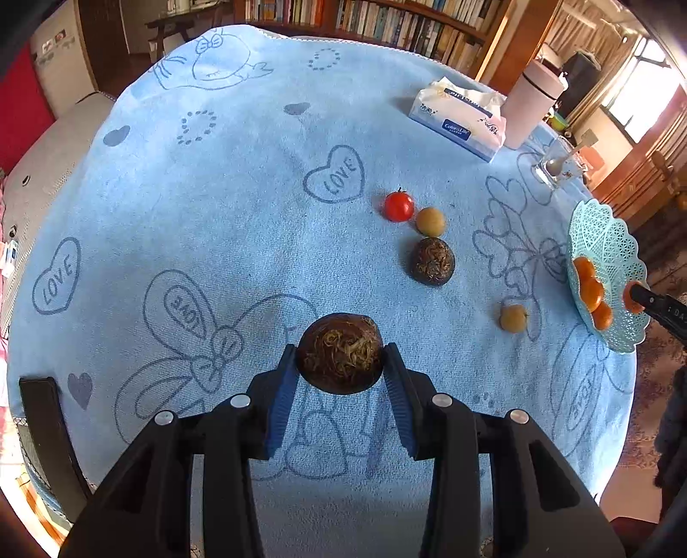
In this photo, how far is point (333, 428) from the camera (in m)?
0.16

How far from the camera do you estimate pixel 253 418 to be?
0.07 meters

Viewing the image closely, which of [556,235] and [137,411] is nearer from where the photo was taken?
[137,411]

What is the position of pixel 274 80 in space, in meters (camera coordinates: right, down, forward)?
(-0.096, -0.294, 0.291)

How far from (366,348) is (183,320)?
0.476 feet

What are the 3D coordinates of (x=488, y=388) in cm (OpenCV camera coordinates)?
(12.5, 8.9, 18.6)

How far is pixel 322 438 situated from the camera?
6.21 inches

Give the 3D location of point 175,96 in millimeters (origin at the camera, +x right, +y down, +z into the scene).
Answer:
(-209, -236, 221)

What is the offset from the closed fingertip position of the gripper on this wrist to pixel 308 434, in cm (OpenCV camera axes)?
(-2.2, 6.7, 2.7)

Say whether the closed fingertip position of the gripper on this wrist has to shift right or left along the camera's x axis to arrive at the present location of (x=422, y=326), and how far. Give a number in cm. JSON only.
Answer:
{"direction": "right", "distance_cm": 6.4}

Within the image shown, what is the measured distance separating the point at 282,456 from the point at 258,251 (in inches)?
6.06

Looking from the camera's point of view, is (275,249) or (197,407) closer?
(197,407)

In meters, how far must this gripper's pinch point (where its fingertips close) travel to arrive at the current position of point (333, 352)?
0.03

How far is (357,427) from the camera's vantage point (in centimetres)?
16.3

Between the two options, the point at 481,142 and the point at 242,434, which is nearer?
the point at 242,434

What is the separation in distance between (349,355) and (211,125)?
11.55 inches

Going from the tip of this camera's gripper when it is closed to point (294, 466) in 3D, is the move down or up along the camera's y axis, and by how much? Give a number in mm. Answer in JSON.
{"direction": "down", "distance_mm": 90}

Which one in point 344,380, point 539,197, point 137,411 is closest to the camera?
point 344,380

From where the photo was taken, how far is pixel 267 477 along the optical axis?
0.14m

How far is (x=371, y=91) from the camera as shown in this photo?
11.91 inches

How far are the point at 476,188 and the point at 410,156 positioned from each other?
3.33 inches

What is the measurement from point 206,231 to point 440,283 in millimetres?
199

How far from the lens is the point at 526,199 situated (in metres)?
0.27

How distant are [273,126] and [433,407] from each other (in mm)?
297

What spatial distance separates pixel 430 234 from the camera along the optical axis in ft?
0.72

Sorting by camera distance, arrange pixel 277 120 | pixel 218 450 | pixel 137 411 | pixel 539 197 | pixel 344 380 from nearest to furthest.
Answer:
pixel 218 450 → pixel 344 380 → pixel 137 411 → pixel 277 120 → pixel 539 197

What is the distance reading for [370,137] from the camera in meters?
0.26
